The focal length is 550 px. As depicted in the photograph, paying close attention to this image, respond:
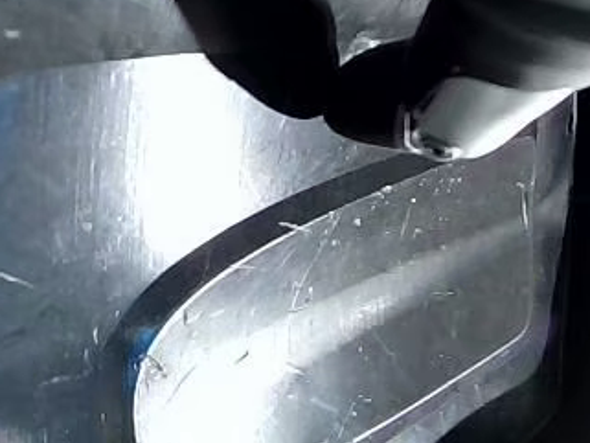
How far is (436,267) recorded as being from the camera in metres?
0.187

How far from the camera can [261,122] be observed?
11.9 cm

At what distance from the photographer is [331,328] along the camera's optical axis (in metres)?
0.155

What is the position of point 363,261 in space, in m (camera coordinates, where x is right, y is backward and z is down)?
(0.018, -0.159, 0.011)

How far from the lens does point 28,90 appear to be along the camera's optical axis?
3.26 inches

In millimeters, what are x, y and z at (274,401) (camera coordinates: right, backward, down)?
(-5, -142, 45)

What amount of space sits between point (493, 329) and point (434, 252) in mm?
62

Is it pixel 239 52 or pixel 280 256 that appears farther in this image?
pixel 280 256

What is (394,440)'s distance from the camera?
0.617 ft

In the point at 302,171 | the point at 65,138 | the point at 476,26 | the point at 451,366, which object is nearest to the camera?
the point at 476,26

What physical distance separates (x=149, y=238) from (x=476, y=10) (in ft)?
0.225

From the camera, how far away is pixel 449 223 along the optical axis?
0.187 meters

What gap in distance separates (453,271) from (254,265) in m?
0.088

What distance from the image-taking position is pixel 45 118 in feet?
0.281

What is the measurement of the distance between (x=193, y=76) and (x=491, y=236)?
0.140 metres

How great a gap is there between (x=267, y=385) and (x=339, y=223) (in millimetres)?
45

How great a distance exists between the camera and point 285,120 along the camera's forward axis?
0.403ft

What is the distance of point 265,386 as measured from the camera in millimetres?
139

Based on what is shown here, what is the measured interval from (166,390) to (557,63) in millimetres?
92

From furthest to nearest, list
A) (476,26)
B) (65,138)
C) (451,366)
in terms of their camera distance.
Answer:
(451,366)
(65,138)
(476,26)

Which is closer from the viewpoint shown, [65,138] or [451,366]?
[65,138]

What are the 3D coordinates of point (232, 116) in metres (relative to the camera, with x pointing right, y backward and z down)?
(-0.013, -0.112, -0.021)

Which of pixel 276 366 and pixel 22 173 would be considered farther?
pixel 276 366
